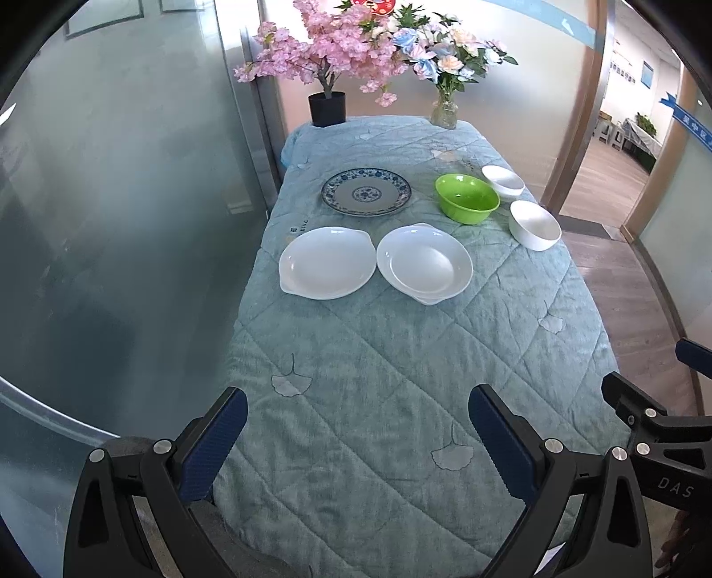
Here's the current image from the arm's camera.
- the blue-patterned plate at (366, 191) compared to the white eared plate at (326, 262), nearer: The white eared plate.
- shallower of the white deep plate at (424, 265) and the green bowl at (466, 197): The white deep plate.
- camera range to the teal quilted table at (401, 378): 33.0 cm.
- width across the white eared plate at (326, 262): 15.7 cm.
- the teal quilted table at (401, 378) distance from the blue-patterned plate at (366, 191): 41.6 cm.
